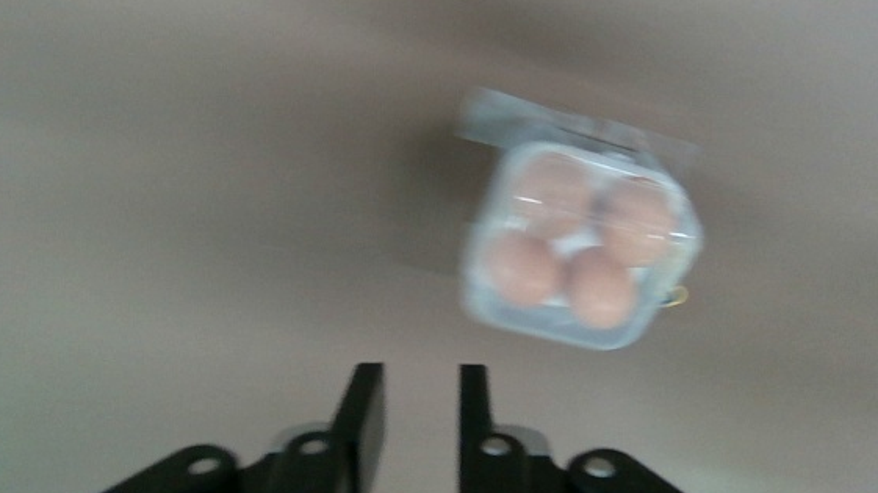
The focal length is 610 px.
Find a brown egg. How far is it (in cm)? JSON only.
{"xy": [601, 285], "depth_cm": 32.0}
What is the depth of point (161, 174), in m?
0.337
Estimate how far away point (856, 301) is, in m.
0.407
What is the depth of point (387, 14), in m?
0.302
